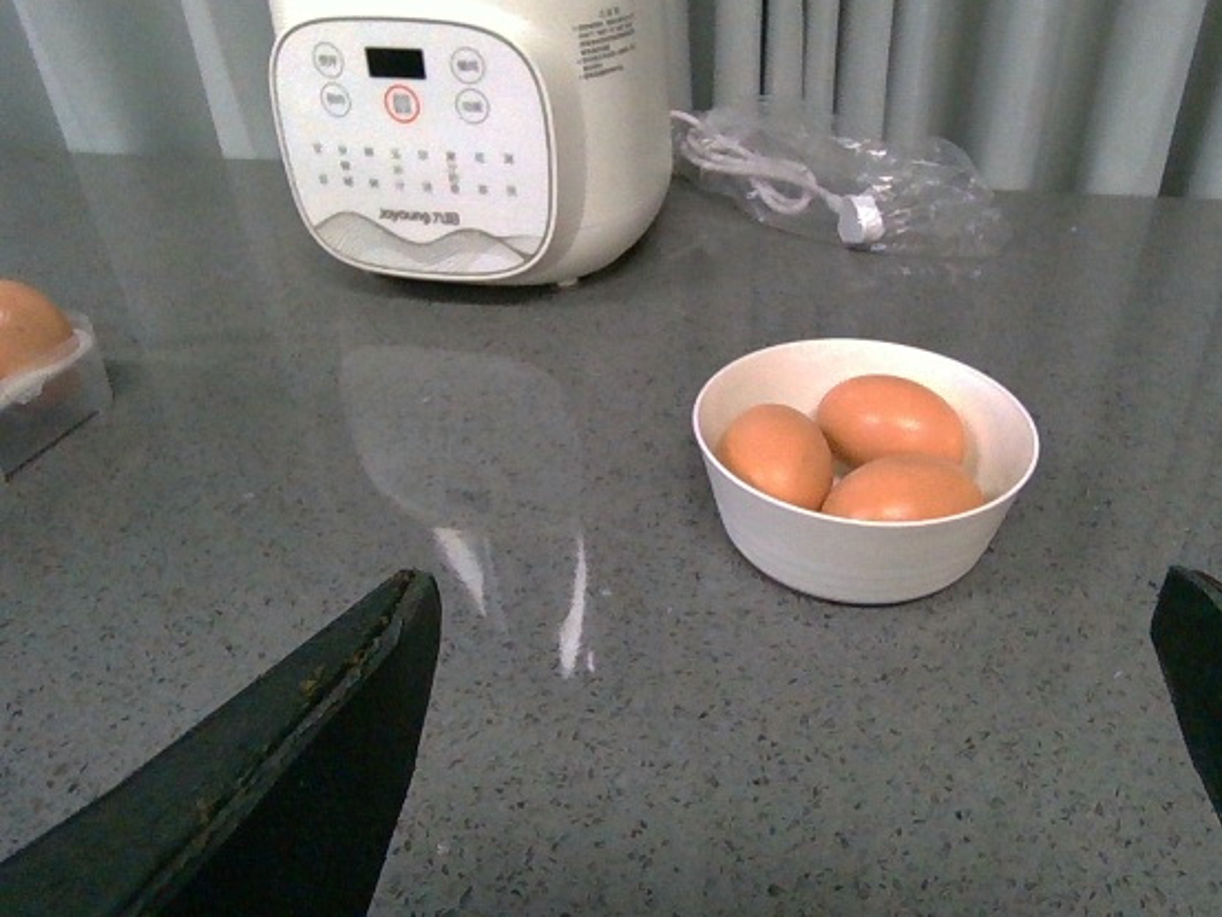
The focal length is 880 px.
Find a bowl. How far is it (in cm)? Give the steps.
Location: (851, 562)
Endpoints: (708, 471), (1033, 471)
Size in the image = 1033 - 708 = 325 px
Real size ≈ 10.7 cm
Depth = focal length * real size / size in the image = 880 * 10.7 / 325 = 29.0 cm
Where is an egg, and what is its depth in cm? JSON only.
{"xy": [774, 447], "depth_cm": 30.3}
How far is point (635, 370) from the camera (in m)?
0.43
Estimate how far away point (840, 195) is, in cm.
59.0
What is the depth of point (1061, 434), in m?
0.39
